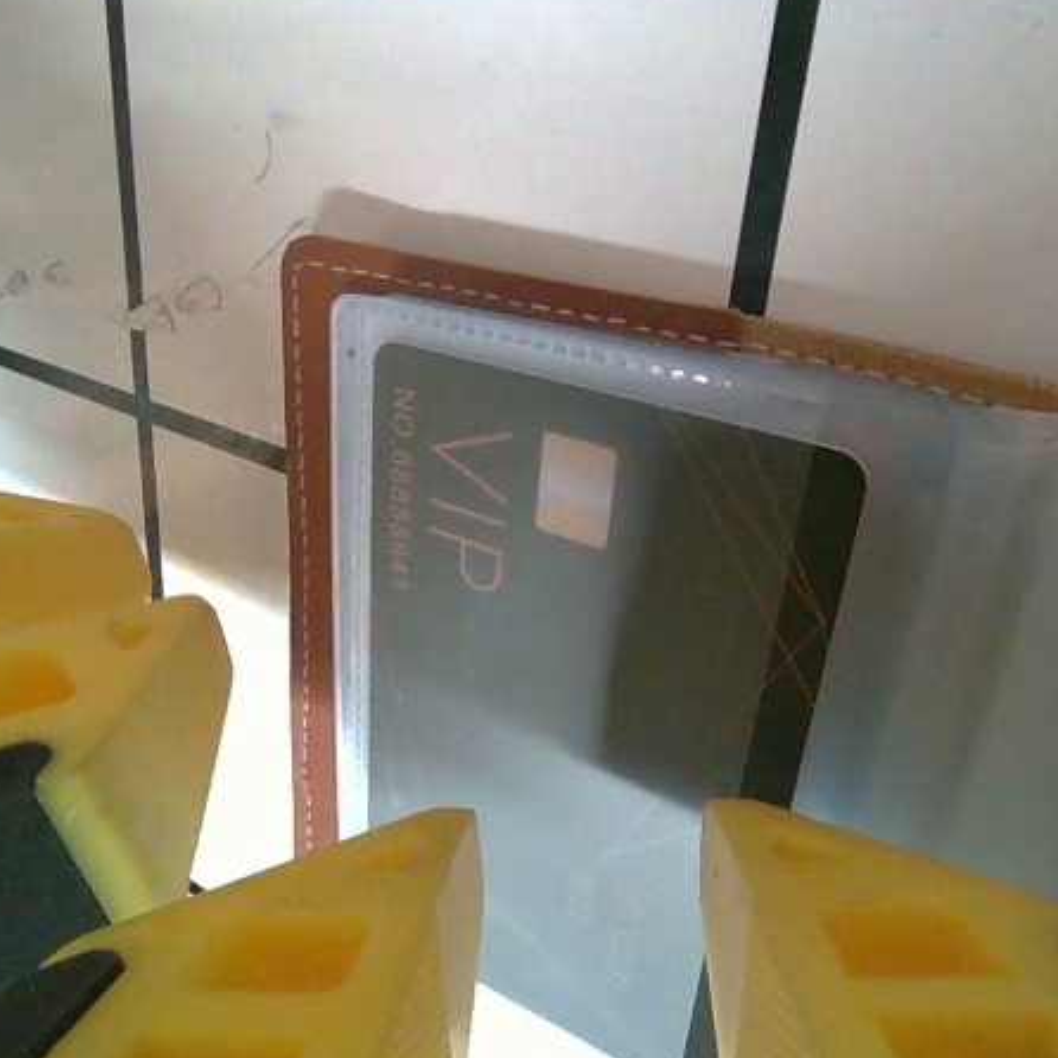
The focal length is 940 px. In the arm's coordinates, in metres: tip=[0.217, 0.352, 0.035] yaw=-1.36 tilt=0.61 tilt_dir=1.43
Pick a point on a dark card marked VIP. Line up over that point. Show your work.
Dark card marked VIP: at (606, 606)
Spot straight below the gripper: (641, 803)
Gap right in the picture ≈ -0.003 m
Gap up in the picture ≈ 0.022 m
Picture right, in the arm's axes = (cos(yaw), sin(yaw)) = (cos(-1.36), sin(-1.36)) = (0.209, -0.978)
Picture up, in the arm's axes = (-sin(yaw), cos(yaw)) = (0.978, 0.209)
Move = gap right × picture right + gap up × picture up = -0.003 × (0.209, -0.978) + 0.022 × (0.978, 0.209) = (0.021, 0.008) m
Target = tip + move = (0.217, 0.352) + (0.021, 0.008) = (0.238, 0.360) m
Distance to move = √(0.021² + 0.008²) = 0.022 m
Lined up to begin with (within 0.02 m)? 0.022 ≥ 0.02, so no
